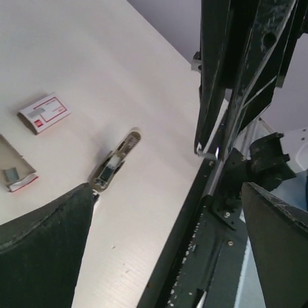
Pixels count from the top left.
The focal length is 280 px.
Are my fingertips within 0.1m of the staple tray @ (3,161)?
no
